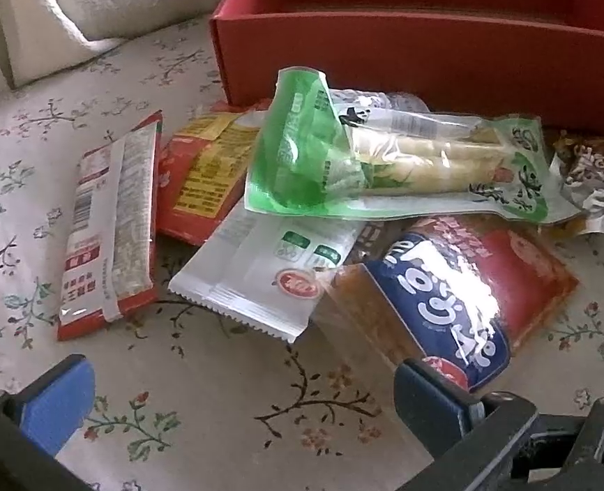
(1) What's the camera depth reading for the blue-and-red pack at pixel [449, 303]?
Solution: Around 18.6 centimeters
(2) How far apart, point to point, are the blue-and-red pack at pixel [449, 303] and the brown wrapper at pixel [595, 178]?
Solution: Around 12.7 centimeters
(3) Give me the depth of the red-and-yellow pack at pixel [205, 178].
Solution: Around 25.4 centimeters
